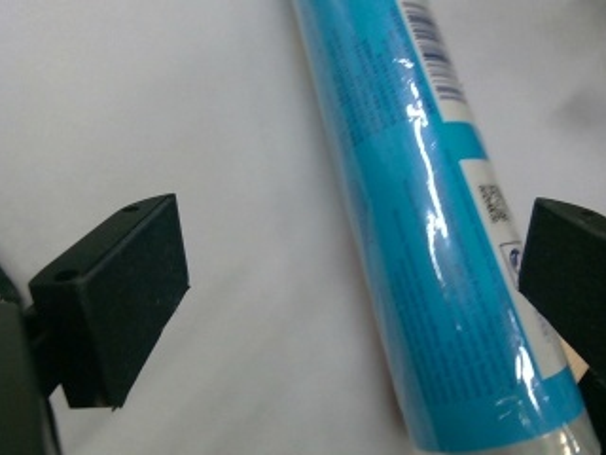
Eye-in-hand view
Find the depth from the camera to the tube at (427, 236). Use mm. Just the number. 137
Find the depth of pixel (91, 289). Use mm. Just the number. 68
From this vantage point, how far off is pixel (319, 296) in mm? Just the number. 186
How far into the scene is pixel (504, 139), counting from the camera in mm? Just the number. 210
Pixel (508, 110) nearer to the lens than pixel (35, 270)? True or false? False
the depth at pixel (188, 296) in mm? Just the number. 183
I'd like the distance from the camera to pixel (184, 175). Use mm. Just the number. 196
